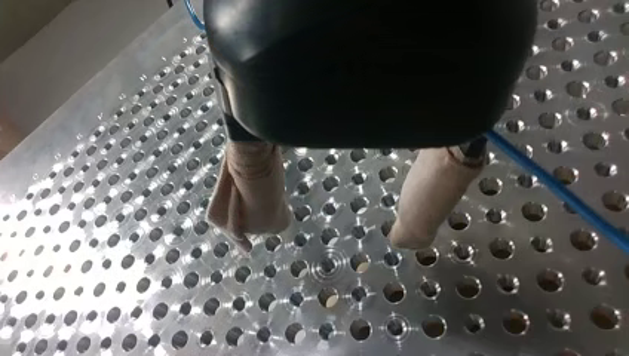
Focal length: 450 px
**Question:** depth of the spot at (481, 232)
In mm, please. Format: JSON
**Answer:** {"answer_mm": 181}

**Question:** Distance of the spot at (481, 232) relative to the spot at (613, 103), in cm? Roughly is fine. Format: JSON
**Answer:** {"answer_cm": 8}

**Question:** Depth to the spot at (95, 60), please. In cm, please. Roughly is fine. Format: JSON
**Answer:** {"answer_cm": 176}

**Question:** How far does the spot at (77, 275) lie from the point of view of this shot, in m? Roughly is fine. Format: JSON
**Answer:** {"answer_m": 0.25}

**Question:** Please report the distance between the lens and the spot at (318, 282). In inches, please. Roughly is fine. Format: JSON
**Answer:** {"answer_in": 8}

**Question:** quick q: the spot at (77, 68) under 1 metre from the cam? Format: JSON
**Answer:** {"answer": false}

